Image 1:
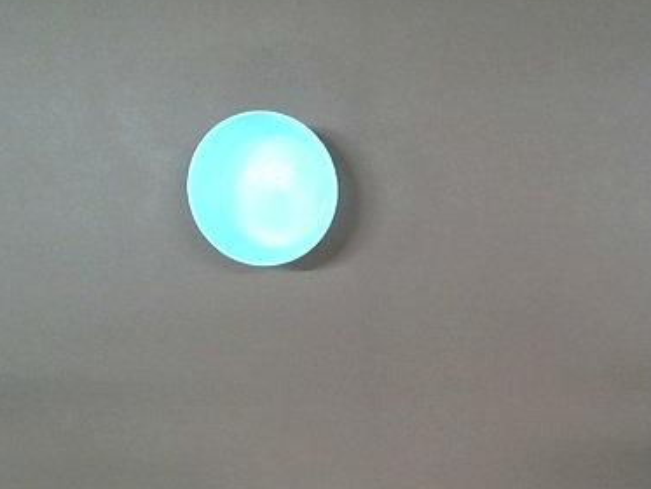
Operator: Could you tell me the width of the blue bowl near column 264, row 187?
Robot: 0.122 m.
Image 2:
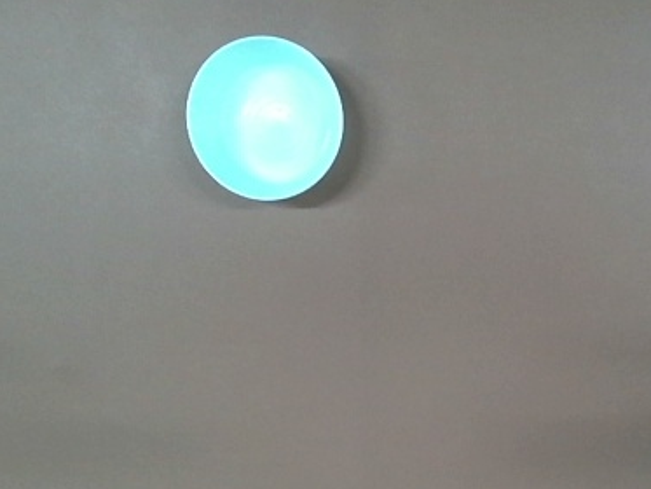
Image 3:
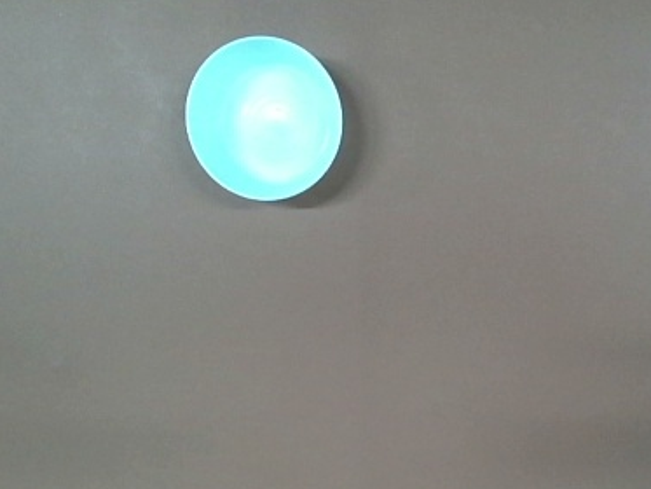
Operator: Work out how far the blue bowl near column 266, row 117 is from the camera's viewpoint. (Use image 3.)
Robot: 0.543 m.
